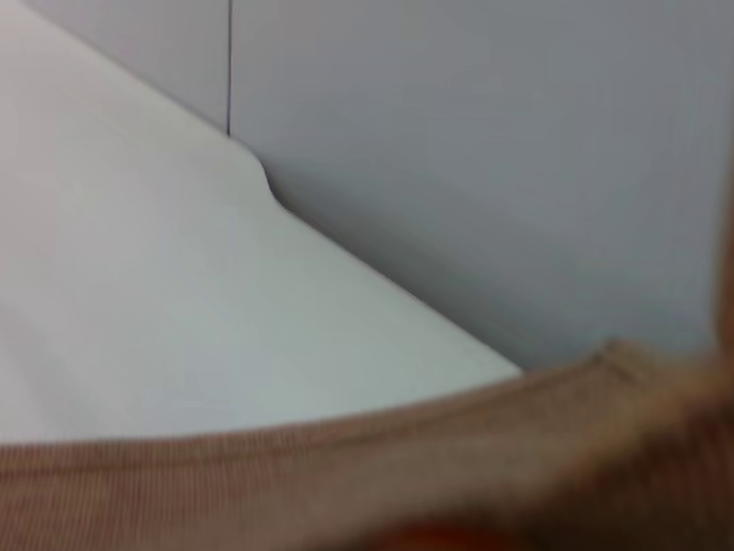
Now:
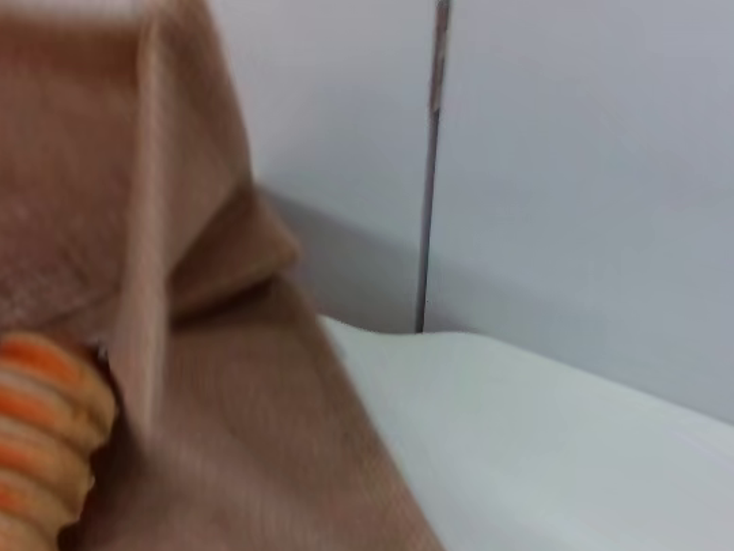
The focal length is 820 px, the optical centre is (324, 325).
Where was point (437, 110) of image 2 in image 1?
out of view
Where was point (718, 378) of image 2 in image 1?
out of view
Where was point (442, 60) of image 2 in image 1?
out of view
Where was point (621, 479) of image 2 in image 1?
out of view
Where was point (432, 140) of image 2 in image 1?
out of view
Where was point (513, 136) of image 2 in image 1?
out of view
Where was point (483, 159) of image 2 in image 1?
out of view
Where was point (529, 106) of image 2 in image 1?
out of view
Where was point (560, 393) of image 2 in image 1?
out of view
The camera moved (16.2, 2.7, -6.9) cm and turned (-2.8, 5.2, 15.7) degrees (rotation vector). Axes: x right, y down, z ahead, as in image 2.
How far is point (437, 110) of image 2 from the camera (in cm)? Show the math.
In image 1: out of view, so can't triangulate
Depth: about 31.4 cm
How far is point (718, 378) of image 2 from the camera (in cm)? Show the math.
In image 1: out of view, so can't triangulate
Depth: about 33.5 cm
